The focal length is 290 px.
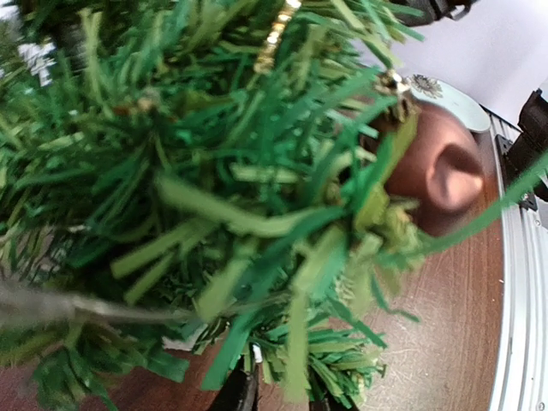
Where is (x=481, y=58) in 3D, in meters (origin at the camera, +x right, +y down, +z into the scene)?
(0.441, -0.344, 0.467)

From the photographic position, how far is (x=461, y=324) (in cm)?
22.9

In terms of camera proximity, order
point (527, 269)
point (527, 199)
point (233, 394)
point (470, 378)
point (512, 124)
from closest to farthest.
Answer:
point (233, 394), point (470, 378), point (527, 269), point (527, 199), point (512, 124)

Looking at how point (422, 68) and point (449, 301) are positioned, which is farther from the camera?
point (422, 68)

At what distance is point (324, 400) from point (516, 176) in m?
0.522

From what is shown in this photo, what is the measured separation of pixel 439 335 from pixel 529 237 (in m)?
0.240

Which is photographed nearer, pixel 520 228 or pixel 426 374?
pixel 426 374

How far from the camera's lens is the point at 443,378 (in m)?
0.197

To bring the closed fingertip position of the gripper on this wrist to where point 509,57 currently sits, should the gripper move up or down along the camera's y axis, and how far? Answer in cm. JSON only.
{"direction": "up", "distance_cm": 39.4}

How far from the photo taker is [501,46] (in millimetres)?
422

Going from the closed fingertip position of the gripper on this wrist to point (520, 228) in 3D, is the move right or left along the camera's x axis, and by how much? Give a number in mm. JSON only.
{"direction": "right", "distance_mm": 342}

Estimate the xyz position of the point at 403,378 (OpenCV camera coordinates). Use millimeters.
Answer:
(101, 136, 199)

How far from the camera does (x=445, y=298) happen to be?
246 mm

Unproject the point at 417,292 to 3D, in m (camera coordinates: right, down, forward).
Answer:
(0.130, 0.075, 0.249)

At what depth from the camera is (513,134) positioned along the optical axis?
49.9 centimetres

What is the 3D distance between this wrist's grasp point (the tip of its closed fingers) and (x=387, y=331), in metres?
0.165

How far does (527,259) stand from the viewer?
284mm

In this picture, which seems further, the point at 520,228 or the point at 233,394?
the point at 520,228

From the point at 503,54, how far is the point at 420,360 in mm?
635

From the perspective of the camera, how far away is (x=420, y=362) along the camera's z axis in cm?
20.7

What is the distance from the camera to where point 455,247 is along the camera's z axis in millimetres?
286

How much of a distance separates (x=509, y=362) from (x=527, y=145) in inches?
13.82

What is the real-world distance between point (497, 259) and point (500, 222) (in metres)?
0.070

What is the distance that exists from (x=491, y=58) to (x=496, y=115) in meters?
0.146

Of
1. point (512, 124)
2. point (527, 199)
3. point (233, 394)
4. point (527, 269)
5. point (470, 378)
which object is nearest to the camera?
point (233, 394)

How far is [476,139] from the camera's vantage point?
0.444 metres

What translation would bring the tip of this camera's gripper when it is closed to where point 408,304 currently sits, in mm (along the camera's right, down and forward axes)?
(116, 30, 147)
